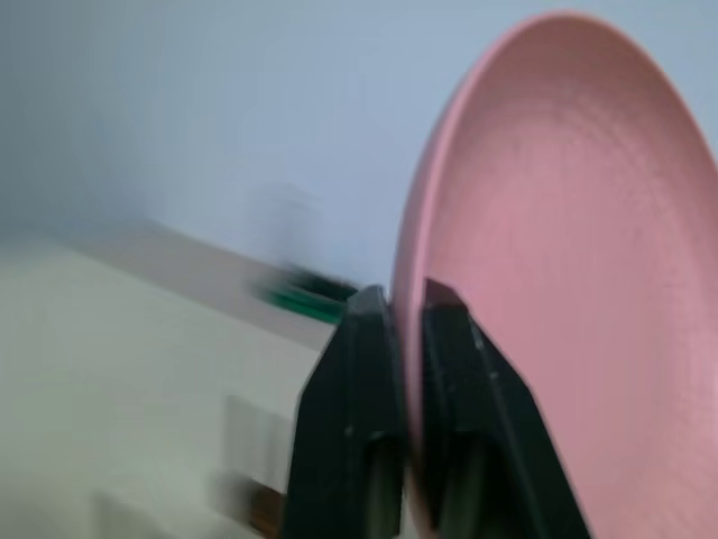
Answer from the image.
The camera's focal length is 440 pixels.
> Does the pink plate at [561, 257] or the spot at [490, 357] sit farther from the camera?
the pink plate at [561, 257]
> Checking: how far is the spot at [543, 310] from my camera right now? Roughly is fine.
approx. 5 inches
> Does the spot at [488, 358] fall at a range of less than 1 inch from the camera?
no
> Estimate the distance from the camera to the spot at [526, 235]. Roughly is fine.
approx. 5 inches
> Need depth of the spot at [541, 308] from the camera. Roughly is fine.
approx. 5 inches
